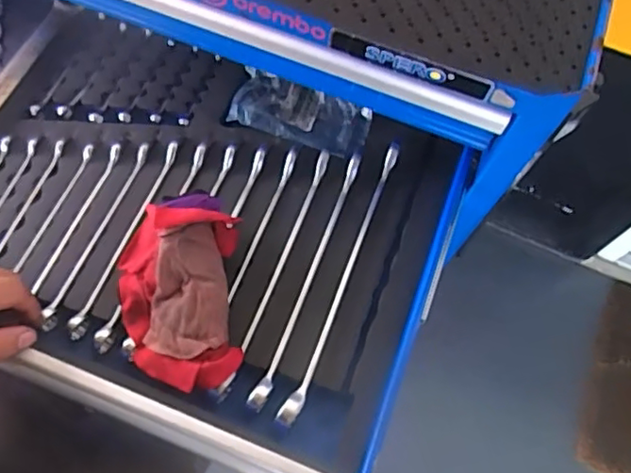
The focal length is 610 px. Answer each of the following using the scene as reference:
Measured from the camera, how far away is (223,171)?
0.579 meters

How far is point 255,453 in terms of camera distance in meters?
0.450

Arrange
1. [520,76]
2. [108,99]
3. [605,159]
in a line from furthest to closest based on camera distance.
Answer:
[605,159]
[108,99]
[520,76]

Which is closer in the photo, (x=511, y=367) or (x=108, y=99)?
(x=108, y=99)

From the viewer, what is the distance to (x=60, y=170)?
567 millimetres

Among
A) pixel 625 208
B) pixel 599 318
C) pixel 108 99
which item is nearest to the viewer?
pixel 108 99

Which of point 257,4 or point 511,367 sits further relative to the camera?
point 511,367

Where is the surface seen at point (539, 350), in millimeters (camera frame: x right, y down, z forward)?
(501, 256, 1406)

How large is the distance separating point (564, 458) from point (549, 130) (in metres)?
1.082

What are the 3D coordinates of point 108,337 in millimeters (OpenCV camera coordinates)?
(-178, 87, 516)

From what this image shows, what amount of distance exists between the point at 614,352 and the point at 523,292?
222 mm

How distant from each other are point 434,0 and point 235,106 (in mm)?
218

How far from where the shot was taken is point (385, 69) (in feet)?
1.626

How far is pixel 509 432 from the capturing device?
1.400 meters

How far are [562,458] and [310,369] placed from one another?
1064mm

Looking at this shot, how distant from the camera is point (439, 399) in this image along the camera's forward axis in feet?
4.758

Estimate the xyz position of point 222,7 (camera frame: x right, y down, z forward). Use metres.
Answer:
(-0.078, -0.190, 0.503)

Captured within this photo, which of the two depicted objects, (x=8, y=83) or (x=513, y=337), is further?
(x=513, y=337)

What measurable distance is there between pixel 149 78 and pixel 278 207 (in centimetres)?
19.7

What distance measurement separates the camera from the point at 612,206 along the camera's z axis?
1.270 m

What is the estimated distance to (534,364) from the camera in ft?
4.609

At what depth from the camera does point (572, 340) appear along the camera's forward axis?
1.394 meters

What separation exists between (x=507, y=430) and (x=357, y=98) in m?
1.087
